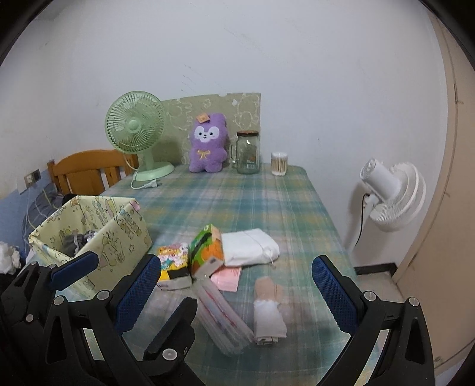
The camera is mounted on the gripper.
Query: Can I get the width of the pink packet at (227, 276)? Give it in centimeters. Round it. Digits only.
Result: 4
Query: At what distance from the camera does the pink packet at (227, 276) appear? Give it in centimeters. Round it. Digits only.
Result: 24
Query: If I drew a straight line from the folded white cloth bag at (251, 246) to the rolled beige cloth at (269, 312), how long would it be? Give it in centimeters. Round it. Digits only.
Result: 10
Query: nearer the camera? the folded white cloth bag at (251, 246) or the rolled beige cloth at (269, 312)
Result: rolled beige cloth
